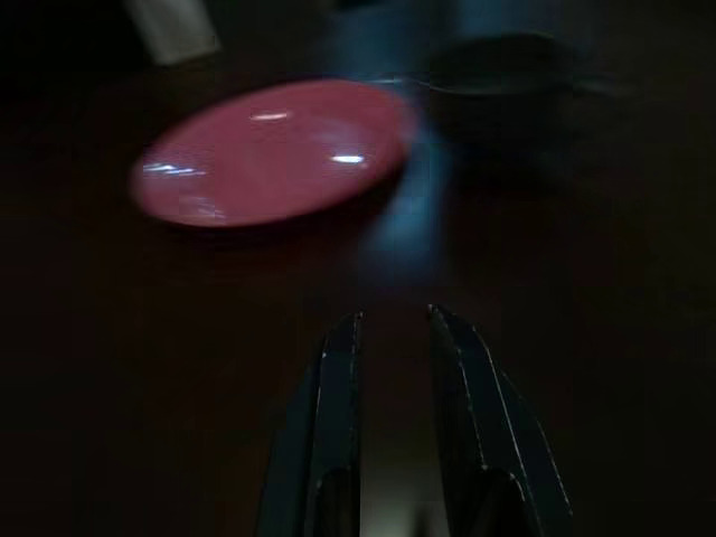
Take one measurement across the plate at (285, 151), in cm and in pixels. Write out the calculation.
Actual size ≈ 21.1 cm
Endpoints: (132, 194), (413, 116)
Apparent size = √((413 − 132)² + (194 − 116)²) = 292 px
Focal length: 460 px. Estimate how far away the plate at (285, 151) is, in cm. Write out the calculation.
Distance = focal length × actual size ÷ apparent size = 460 × 21.1 ÷ 292 = 33.2 cm
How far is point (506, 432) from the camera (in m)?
0.068
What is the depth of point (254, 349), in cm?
20.6
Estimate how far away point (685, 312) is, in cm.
17.9
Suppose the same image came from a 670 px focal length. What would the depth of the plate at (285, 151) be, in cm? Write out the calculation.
Distance = focal length × actual size ÷ apparent size = 670 × 21.1 ÷ 292 = 48.4 cm
